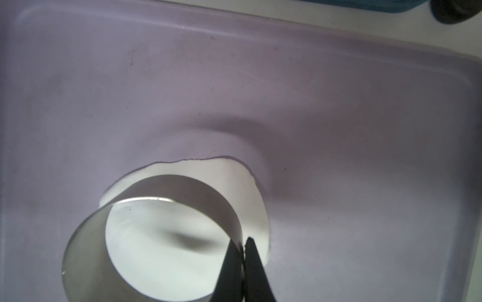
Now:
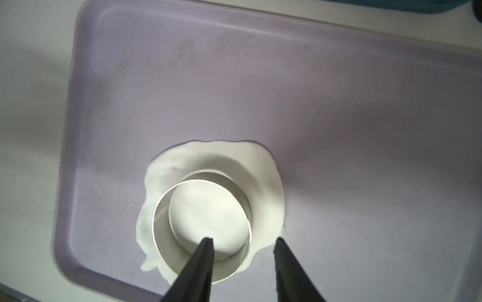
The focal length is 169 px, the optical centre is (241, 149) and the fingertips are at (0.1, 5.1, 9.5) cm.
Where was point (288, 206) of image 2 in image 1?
[272, 224]
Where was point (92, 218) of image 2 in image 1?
[29, 274]
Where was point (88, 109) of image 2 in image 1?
[12, 136]
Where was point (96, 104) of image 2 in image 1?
[22, 128]
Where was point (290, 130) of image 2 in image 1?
[266, 141]
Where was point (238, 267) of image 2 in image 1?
out of view
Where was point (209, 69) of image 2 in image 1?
[168, 78]
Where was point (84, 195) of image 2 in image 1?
[16, 245]
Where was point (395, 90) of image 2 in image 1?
[369, 91]
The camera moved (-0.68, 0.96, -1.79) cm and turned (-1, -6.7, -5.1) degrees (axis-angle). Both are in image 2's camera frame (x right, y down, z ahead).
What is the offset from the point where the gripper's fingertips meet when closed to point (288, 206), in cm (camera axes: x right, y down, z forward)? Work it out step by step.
Same point in image 1: (272, 224)
Lens distortion: small
Corrected for the turn = (272, 224) rotated by (1, 6.7, 5.1) degrees = (286, 226)
Disparity in y = 226 − 206 = 20 px
Pixels from centre = 226 − 149 = 77 px
Depth = (focal length × move down − pixels from centre × move ahead) ÷ disparity = (169 × 0.96 − 77 × (-1.79)) ÷ 20 = (162.24 − (-137.83)) ÷ 20 = 300.07 ÷ 20 = 15.0 cm
Right of the camera ≈ 4.1 cm
Down from the camera ≈ 4.7 cm
Offset = (right, down, depth) − fingertips = (4.1, 4.7, 15.0) − (0.1, 5.1, 9.5) = (4.0, -0.4, 5.5) cm
Is that point where the fingertips would close? no
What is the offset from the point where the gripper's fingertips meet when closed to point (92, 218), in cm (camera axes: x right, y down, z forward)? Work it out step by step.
Same point in image 1: (29, 274)
Lens distortion: small
Corrected for the turn = (29, 274) rotated by (1, 6.7, 5.1) degrees = (67, 239)
Disparity in x = 67 − 92 = -25 px
Pixels from centre = 67 − 241 = -174 px
Depth = (focal length × move right − pixels from centre × move ahead) ÷ disparity = (169 × (-0.68) − (-174) × (-1.79)) ÷ (-25) = (-114.92 − 311.46) ÷ (-25) = -426.38 ÷ (-25) = 17.1 cm
Right of the camera ≈ -15.1 cm
Down from the camera ≈ 6.5 cm
Offset = (right, down, depth) − fingertips = (-15.1, 6.5, 17.1) − (0.1, 5.1, 9.5) = (-15.2, 1.4, 7.6) cm
Is that point where the fingertips would close? no
